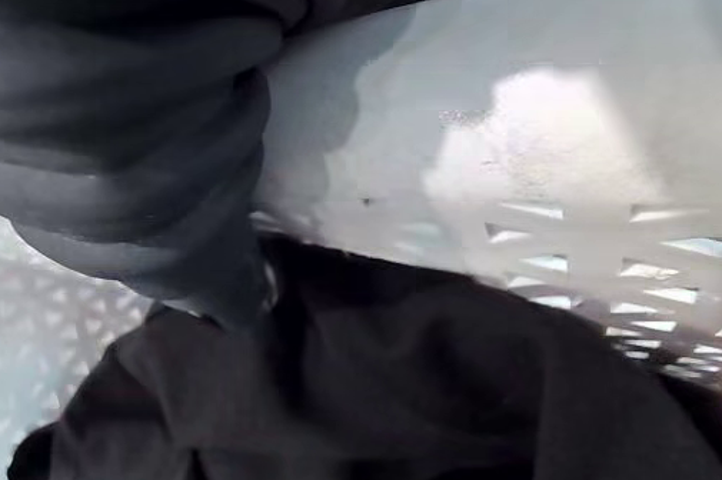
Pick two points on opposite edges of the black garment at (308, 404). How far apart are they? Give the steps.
Actual span ~ 18.7 cm
Endpoints: (69, 404), (676, 404)
Span in the image = 676 - 69 = 607 px
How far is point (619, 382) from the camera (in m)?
0.100
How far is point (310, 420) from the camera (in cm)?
12.1
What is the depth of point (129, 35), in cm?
4.1
